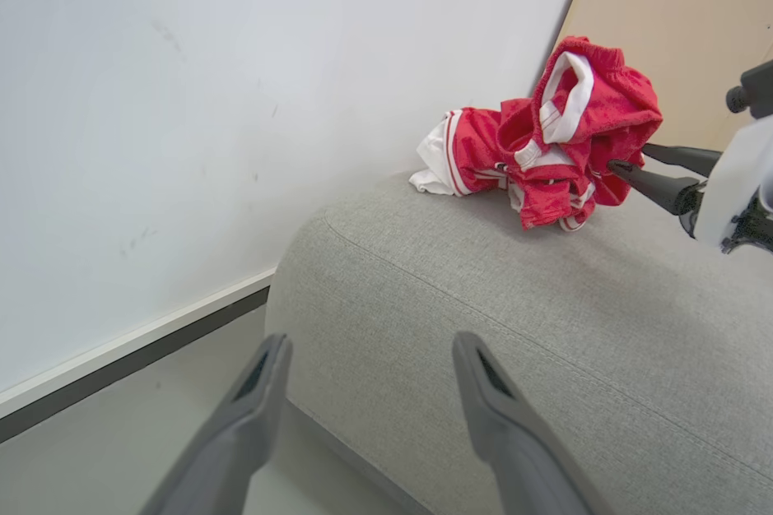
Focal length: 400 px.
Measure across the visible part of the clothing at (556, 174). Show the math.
Physical span ≈ 13.9 cm
Edge pixels: (510, 100), (585, 219)
Span in pixels = √((585 - 510)² + (219 - 100)²) = 141 px
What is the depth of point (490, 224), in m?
0.401
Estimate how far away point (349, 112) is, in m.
0.716
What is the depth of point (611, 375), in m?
0.301
